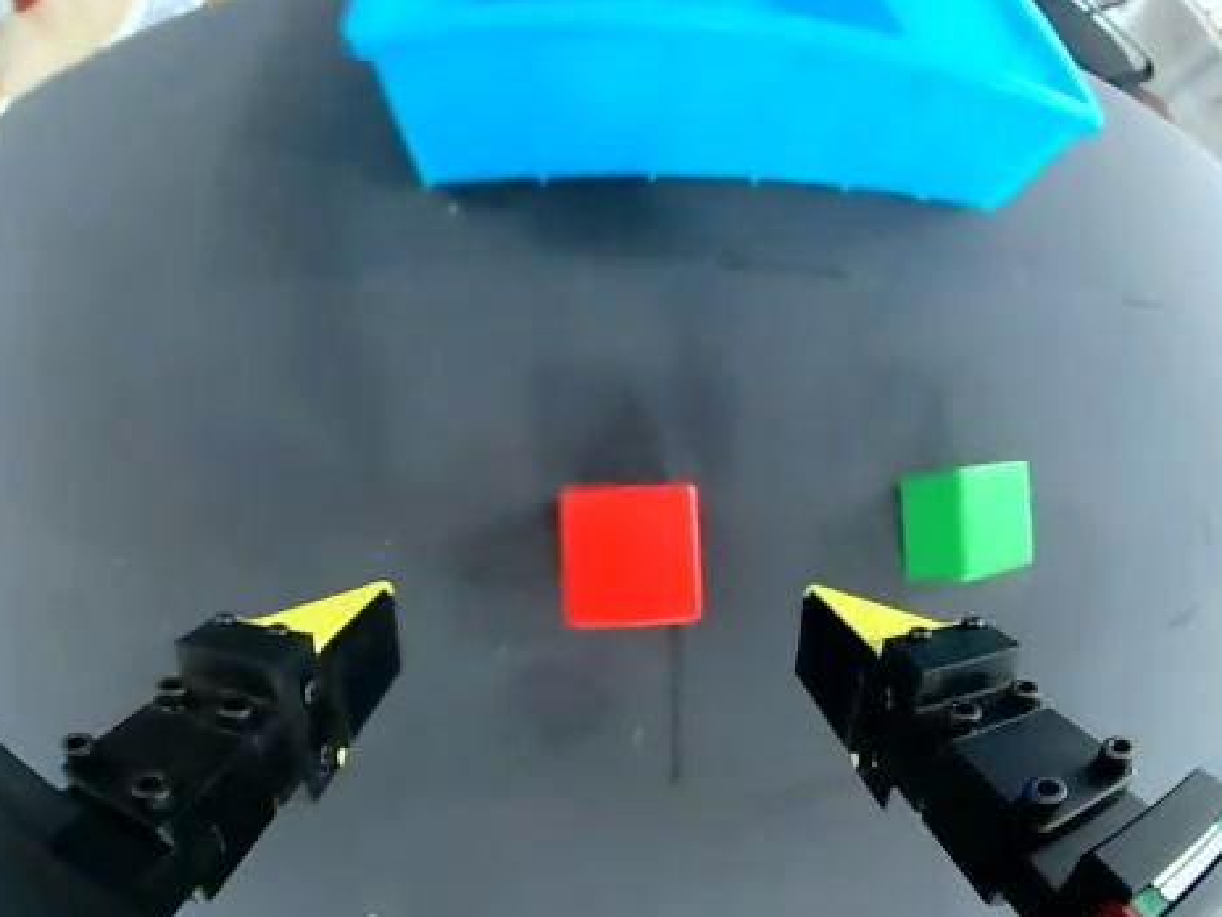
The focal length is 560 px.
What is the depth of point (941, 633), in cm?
6.1
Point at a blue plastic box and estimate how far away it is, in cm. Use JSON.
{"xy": [549, 54], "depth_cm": 11.4}
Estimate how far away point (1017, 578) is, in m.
0.143
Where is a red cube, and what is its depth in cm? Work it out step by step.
Position in the image: (630, 536)
Endpoints: (563, 557), (700, 552)
Size in the image = sqrt((700 - 563)**2 + (557 - 552)**2) = 137 px
True size ~ 2.9 cm
Depth = focal length * true size / size in the image = 560 * 2.9 / 137 = 11.9 cm
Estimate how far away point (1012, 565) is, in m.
0.117
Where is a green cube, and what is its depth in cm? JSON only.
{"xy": [962, 515], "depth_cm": 12.0}
